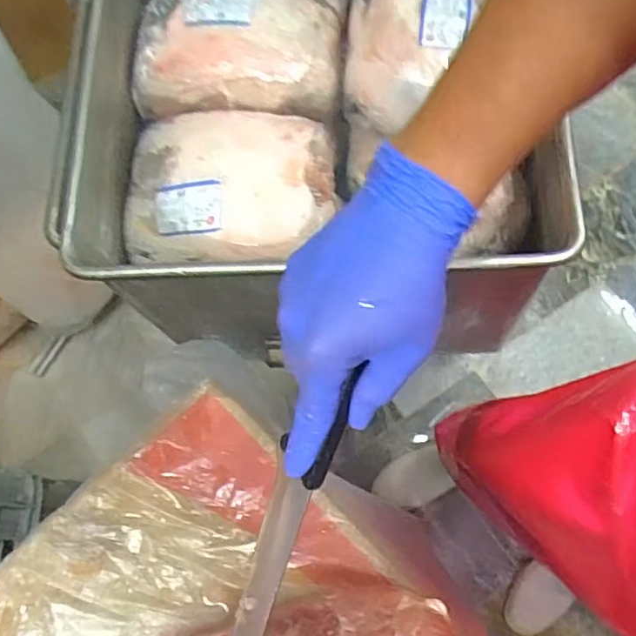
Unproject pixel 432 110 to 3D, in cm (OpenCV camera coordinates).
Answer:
(5.8, -10.4, 31.0)

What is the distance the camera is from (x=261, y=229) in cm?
87.0

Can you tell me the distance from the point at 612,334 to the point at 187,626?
3.840ft

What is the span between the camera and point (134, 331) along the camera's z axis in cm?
140.3

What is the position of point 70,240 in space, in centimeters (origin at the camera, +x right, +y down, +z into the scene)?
(-31.3, -9.7, 79.7)

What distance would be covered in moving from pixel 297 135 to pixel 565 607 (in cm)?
104.9

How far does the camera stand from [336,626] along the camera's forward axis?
44.9 cm

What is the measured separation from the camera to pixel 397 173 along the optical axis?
305 millimetres

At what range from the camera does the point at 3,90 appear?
891 mm

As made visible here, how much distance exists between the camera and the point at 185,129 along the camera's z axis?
906mm

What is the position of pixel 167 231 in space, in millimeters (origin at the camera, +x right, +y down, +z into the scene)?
(-210, -120, 877)

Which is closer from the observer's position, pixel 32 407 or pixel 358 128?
pixel 358 128

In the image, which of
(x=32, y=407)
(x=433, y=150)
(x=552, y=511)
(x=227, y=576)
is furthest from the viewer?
(x=32, y=407)

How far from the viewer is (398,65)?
37.46 inches

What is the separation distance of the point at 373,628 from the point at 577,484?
342 mm

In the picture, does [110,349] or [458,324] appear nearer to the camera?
[458,324]

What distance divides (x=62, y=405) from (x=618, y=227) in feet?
4.522

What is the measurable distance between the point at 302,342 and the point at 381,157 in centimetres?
10.3

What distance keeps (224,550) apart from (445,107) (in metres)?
0.438

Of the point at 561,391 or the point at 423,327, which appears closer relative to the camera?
the point at 423,327

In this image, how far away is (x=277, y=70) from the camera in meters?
0.949

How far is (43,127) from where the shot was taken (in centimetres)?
101.0

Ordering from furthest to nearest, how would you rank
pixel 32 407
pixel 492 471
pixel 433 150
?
pixel 32 407 > pixel 492 471 > pixel 433 150
